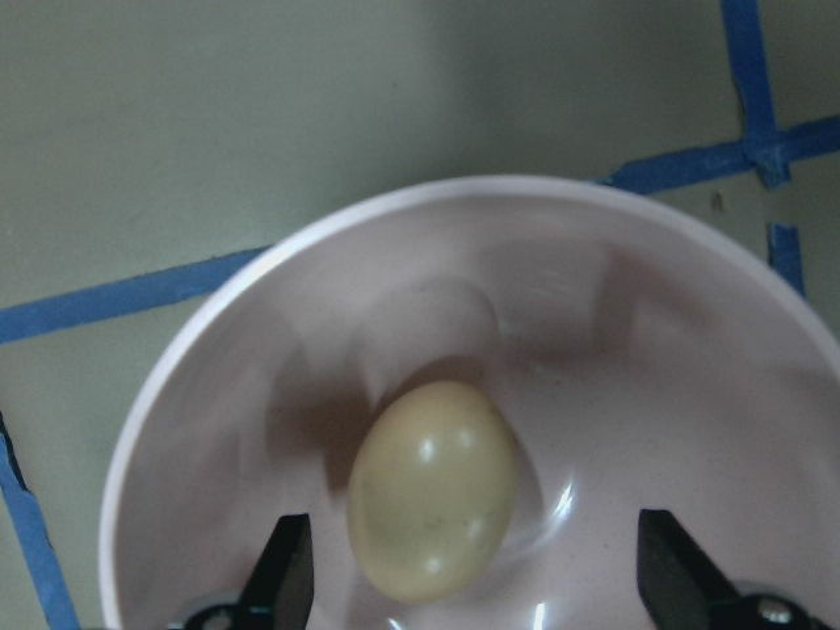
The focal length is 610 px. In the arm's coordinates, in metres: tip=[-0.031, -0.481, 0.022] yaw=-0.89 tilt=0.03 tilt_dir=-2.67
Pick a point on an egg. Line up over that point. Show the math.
Egg: pixel (433, 478)
Spot straight below the gripper: (470, 534)
Offset right in the image ≈ -0.010 m
Offset up in the image ≈ 0.020 m
Image right, in the arm's axes = (cos(yaw), sin(yaw)) = (cos(-0.89), sin(-0.89)) = (0.629, -0.777)
Image up, in the arm's axes = (-sin(yaw), cos(yaw)) = (0.777, 0.629)
Move = offset right · image right + offset up · image up = -0.010 · (0.629, -0.777) + 0.020 · (0.777, 0.629) = (0.009, 0.020) m
Target = tip + move = (-0.031, -0.481) + (0.009, 0.020) = (-0.022, -0.461) m
Length of the move = √(0.009² + 0.020²) = 0.022 m
Lined up before moving (within 0.02 m)? 0.022 ≥ 0.02, so no
